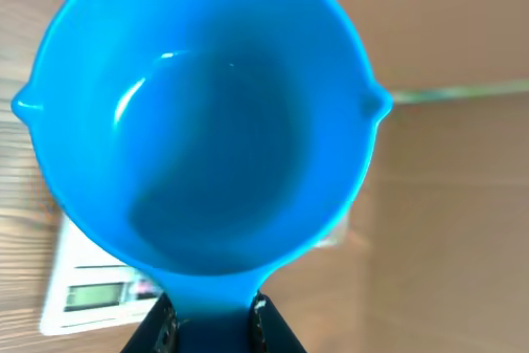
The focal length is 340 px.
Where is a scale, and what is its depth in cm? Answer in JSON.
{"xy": [101, 296], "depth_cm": 31.7}
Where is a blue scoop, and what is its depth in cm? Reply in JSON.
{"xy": [202, 106], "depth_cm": 11.5}
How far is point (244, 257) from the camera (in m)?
0.090
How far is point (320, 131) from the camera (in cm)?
10.4
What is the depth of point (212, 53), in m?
0.113
